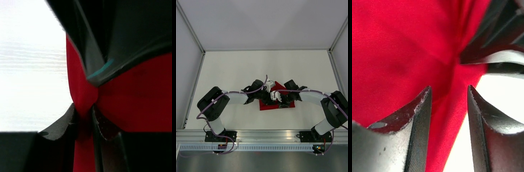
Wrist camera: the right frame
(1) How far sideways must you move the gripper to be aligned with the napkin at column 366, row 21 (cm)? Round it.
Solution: 6 cm to the left
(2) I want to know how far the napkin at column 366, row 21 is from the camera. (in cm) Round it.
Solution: 15 cm
